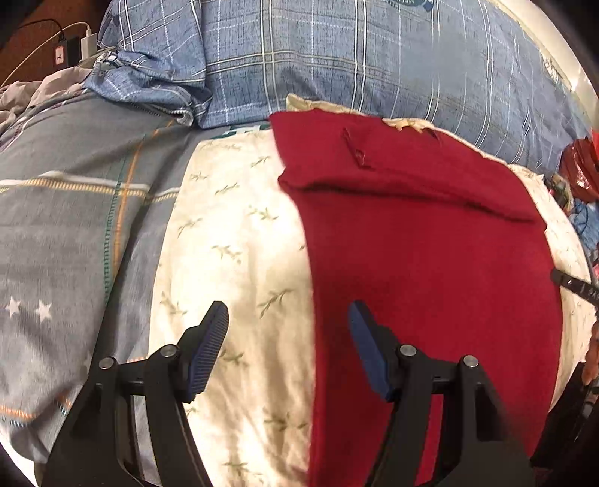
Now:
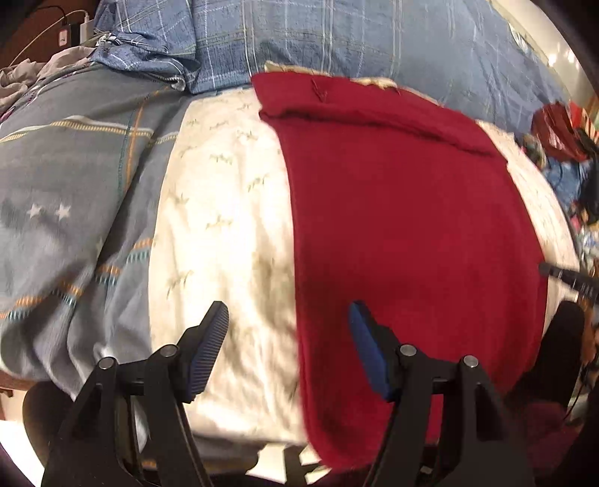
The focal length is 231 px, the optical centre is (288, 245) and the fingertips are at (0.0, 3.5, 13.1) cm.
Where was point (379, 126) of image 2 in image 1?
[423, 197]
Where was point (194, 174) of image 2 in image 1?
[195, 255]
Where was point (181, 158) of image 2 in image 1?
[180, 236]
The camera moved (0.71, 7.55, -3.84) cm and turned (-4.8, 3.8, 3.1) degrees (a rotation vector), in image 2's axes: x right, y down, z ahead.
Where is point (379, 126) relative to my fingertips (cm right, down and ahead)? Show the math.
Same point in image 1: (423, 197)
Lens distortion: too large to triangulate
Estimated depth ≈ 23.3 cm
Right of the camera ≈ 10.8 cm
Down from the camera ≈ -14.1 cm
From the fingertips = (right, down, depth) − fingertips = (10.8, -14.1, 23.3) − (0.0, 3.5, 13.1) = (10.8, -17.6, 10.2) cm
If I closed now, would that point be between the fingertips? no
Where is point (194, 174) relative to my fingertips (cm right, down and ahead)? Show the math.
Same point in image 1: (195, 255)
Lens distortion: too large to triangulate
Estimated depth ≈ 19.6 cm
Right of the camera ≈ -8.9 cm
Down from the camera ≈ -6.7 cm
From the fingertips = (right, down, depth) − fingertips = (-8.9, -6.7, 19.6) − (0.0, 3.5, 13.1) = (-8.9, -10.2, 6.5) cm
If I closed now, would that point be between the fingertips? no
